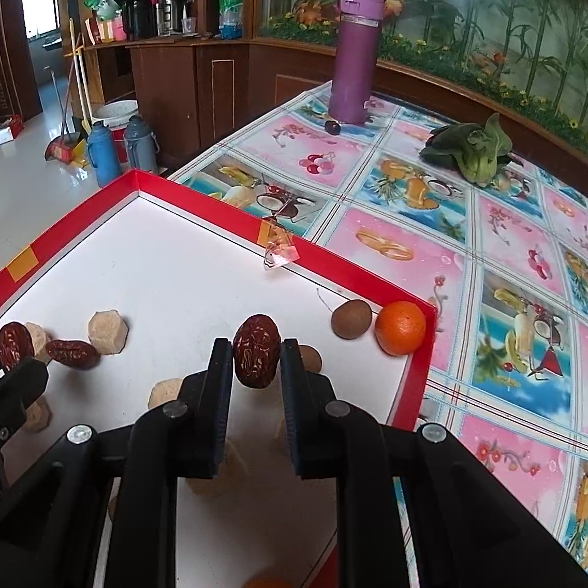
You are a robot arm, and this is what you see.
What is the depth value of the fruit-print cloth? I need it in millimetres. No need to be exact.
About 283 millimeters
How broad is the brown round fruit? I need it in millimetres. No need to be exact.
About 27 millimeters
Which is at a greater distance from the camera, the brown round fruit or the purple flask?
The purple flask
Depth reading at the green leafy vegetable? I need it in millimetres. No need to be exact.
About 319 millimeters
